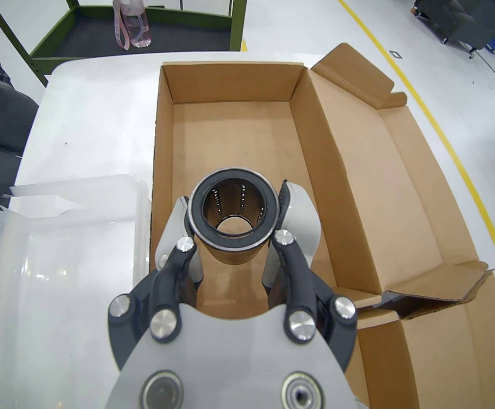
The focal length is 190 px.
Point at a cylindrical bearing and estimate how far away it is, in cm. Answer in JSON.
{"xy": [231, 239], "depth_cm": 10.0}
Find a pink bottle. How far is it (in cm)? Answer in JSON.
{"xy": [132, 23], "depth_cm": 57.9}
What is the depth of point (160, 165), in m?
0.214
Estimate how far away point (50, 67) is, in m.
0.519
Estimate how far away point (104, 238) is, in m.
0.227
